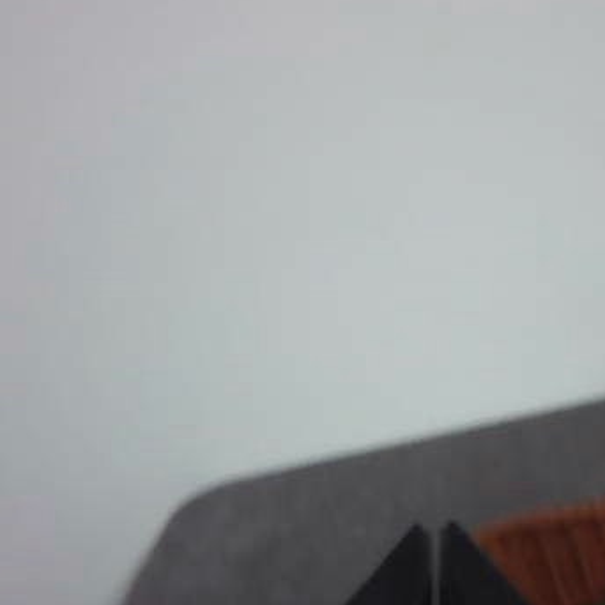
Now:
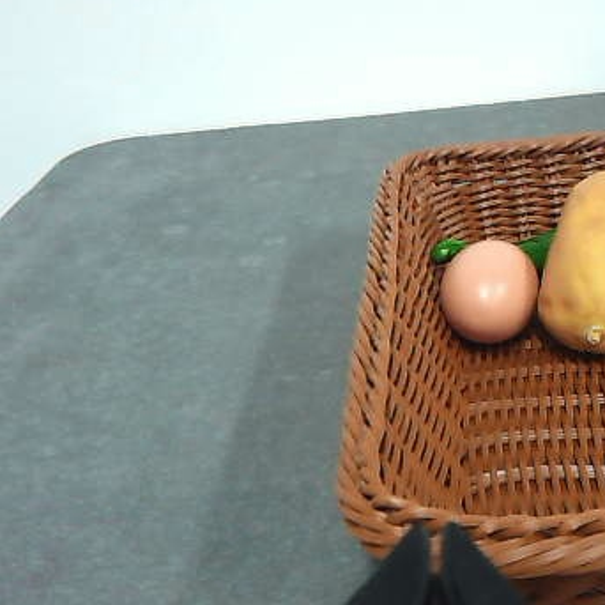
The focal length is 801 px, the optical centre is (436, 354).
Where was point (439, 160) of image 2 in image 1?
[510, 532]
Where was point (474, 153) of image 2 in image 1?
[538, 523]
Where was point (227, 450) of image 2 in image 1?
out of view
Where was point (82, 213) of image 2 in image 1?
[198, 578]
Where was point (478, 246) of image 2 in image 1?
out of view
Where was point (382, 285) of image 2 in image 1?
out of view
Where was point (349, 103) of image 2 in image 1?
[416, 430]
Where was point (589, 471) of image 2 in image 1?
out of view
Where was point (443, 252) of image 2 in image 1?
out of view
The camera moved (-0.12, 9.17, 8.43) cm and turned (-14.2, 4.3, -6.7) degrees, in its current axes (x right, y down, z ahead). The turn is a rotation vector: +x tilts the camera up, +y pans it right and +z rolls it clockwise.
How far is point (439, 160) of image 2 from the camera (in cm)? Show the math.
Match in image 1: (510, 532)
Lens distortion: small
Corrected for the turn = (510, 532) rotated by (14.2, -4.3, 6.7) degrees = (439, 334)
Disparity in y = 334 − 160 = 174 px
Pixels from centre = 334 − 354 = -20 px
Depth = (focal length × move down − pixels from centre × move ahead) ÷ disparity = (801 × 9.17 − (-20) × 8.43) ÷ 174 = (7345.17 − (-168.6)) ÷ 174 = 7513.77 ÷ 174 = 43.2 cm
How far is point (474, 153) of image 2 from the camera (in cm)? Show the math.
Match in image 1: (538, 523)
Lens distortion: small
Corrected for the turn = (538, 523) rotated by (14.2, -4.3, 6.7) degrees = (467, 329)
Disparity in y = 329 − 153 = 176 px
Pixels from centre = 329 − 354 = -25 px
Depth = (focal length × move down − pixels from centre × move ahead) ÷ disparity = (801 × 9.17 − (-25) × 8.43) ÷ 176 = (7345.17 − (-210.75)) ÷ 176 = 7555.92 ÷ 176 = 42.9 cm
